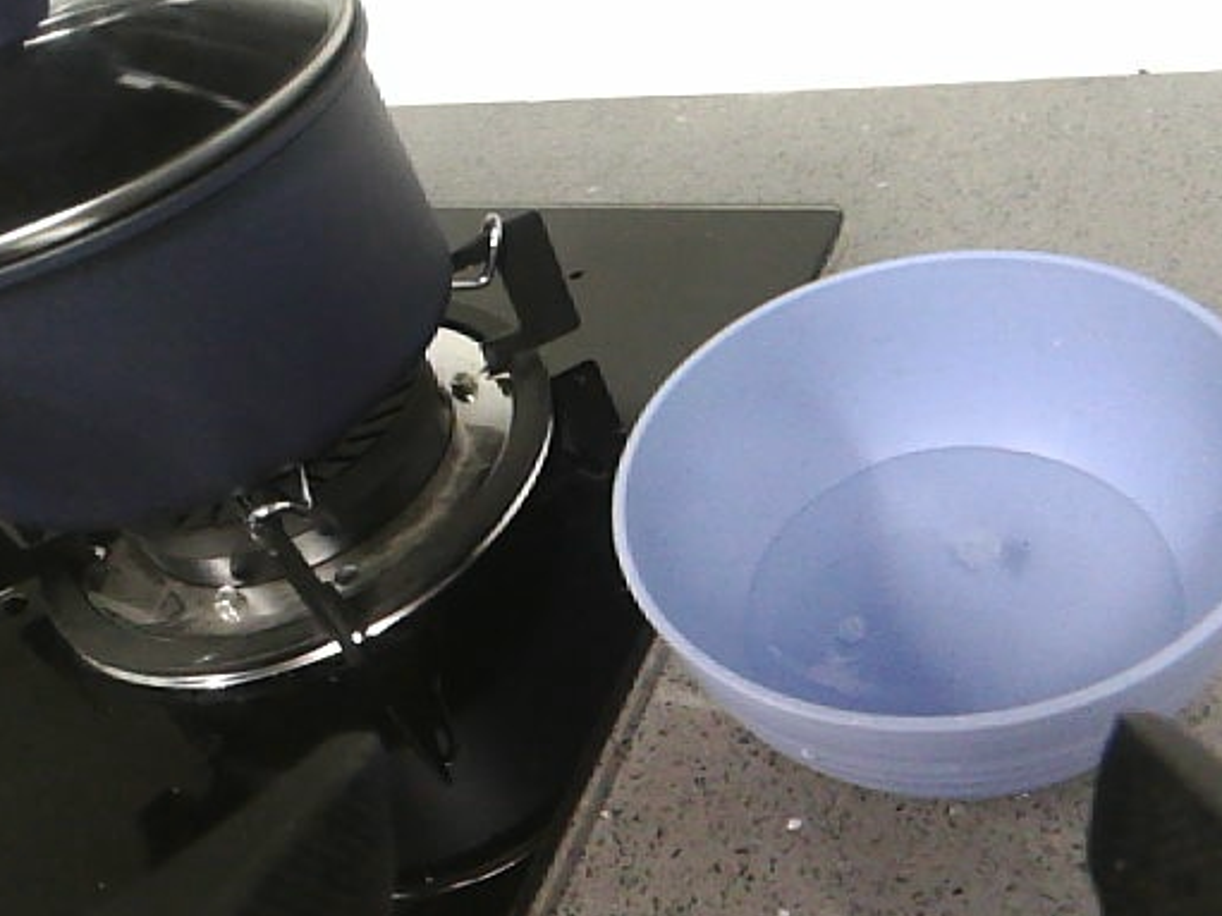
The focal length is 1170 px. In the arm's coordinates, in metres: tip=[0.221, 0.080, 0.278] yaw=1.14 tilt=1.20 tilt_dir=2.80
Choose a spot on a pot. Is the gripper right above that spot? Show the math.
Pot: at (214, 257)
Going straight down, the gripper lands: below the image
Error right in the image ≈ -0.129 m
Error up in the image ≈ 0.177 m
Image right, in the arm's axes = (cos(yaw), sin(yaw)) = (cos(1.14), sin(1.14)) = (0.418, 0.909)
Image up, in the arm's axes = (-sin(yaw), cos(yaw)) = (-0.909, 0.418)
Move = error right * image right + error up * image up = -0.129 * (0.418, 0.909) + 0.177 * (-0.909, 0.418) = (-0.215, -0.043) m
New position = tip + move = (0.221, 0.080) + (-0.215, -0.043) = (0.006, 0.037) m
Distance to move = sqrt((-0.215)^2 + (-0.043)^2) = 0.219 m
Lined up (within 0.02 m)? 0.219 >= 0.02, so no
